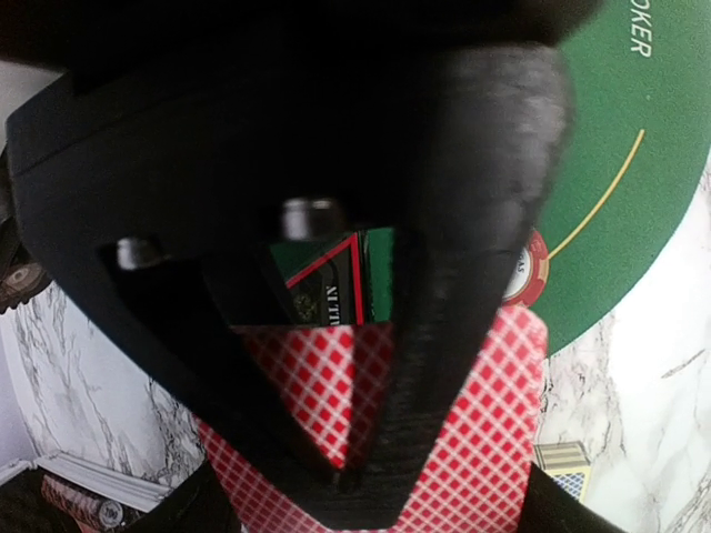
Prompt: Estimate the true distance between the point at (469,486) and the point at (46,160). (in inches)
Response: Measured point to point, the point at (469,486) and the point at (46,160) are 3.3in apart.

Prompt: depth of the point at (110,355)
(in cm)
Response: The range from the camera to the point at (110,355) is 22.1cm.

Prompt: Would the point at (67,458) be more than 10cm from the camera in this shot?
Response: yes

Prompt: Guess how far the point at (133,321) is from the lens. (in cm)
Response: Looking through the camera, the point at (133,321) is about 3.9cm away.

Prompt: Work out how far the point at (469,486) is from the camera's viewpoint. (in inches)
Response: Relative to the camera, the point at (469,486) sits at a depth of 2.6in.

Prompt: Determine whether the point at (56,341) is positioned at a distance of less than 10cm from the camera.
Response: no

